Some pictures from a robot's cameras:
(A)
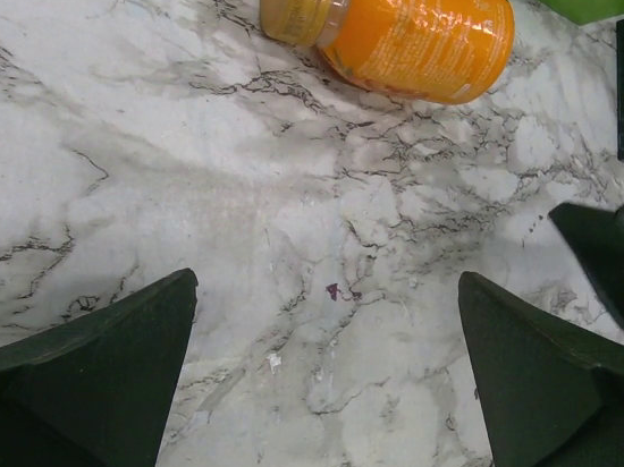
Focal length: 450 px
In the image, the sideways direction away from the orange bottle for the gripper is left.
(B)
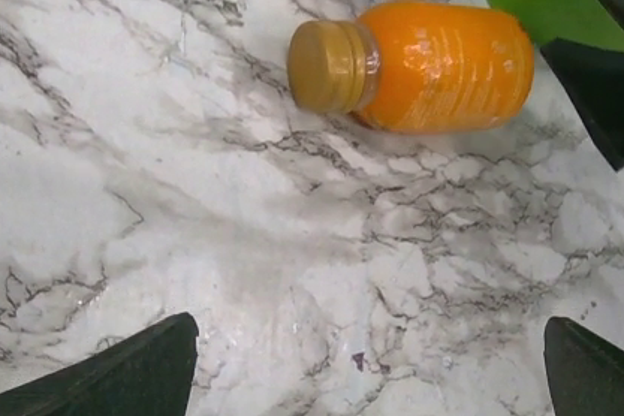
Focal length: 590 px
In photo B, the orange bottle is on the right.
